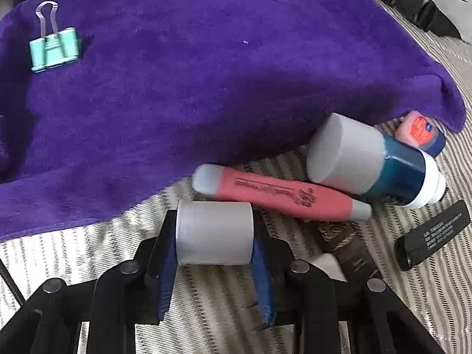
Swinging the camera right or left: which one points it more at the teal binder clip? Left.
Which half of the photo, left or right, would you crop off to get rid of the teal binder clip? Left.
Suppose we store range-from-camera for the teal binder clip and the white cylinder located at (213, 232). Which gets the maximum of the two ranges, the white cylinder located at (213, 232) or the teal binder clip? The teal binder clip.
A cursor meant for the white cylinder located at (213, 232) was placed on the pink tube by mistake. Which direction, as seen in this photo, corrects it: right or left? Left.
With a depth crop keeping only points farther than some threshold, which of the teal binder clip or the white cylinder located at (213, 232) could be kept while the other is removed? The teal binder clip.
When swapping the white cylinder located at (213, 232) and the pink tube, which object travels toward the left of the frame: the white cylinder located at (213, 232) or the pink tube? The pink tube.
